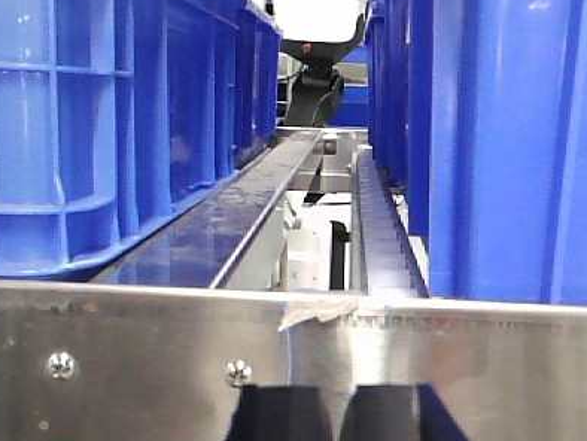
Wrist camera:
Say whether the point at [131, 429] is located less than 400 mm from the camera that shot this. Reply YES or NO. YES
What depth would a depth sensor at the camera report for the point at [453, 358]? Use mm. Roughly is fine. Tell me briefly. Roughly 226 mm.
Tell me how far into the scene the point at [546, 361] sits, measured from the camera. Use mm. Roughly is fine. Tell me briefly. Roughly 225 mm.
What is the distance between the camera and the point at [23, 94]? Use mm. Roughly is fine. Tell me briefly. The depth is 274 mm.
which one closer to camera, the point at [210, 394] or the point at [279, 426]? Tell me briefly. The point at [279, 426] is closer.
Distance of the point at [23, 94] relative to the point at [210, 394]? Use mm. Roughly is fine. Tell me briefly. 130 mm
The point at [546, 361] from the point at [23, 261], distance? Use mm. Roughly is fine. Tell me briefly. I get 196 mm.
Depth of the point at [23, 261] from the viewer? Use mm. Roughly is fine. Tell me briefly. Maybe 290 mm.
